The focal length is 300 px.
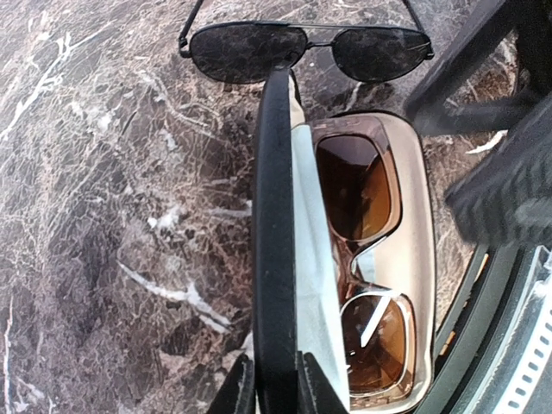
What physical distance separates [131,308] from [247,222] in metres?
0.082

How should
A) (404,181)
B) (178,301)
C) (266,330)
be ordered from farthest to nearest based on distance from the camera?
1. (178,301)
2. (404,181)
3. (266,330)

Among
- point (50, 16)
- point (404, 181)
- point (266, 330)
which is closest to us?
point (266, 330)

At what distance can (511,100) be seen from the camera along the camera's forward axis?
0.086 m

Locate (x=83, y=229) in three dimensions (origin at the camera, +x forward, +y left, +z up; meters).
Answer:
(0.154, 0.111, -0.013)

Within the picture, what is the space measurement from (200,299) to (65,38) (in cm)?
23.5

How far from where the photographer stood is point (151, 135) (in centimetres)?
16.4

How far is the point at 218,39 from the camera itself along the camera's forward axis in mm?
126

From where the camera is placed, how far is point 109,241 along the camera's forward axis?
153mm

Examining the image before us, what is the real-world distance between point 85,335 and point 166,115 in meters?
0.143

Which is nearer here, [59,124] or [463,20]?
[59,124]

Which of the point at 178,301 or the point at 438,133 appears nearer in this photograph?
the point at 438,133

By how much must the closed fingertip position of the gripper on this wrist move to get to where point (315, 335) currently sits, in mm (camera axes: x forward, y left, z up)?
(7, -14, 8)

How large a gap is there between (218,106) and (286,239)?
0.384ft

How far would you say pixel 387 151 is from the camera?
0.132m

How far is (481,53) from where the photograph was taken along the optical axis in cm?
6.9

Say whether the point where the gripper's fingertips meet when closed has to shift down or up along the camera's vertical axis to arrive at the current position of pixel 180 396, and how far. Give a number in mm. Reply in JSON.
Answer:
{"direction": "down", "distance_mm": 52}

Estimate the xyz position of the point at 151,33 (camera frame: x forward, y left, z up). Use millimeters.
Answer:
(179, 85, 128)

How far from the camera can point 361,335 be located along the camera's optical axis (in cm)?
12.0

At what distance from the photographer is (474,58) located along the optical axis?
0.232 ft

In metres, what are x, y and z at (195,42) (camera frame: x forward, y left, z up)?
(0.129, 0.037, 0.083)

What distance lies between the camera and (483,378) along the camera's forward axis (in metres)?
0.139

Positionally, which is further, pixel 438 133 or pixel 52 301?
pixel 52 301

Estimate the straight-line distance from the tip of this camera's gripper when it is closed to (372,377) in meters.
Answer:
0.058

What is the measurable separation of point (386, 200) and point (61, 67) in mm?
244

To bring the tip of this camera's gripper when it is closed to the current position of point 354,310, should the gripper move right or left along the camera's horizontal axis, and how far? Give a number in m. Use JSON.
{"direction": "right", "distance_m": 0.035}
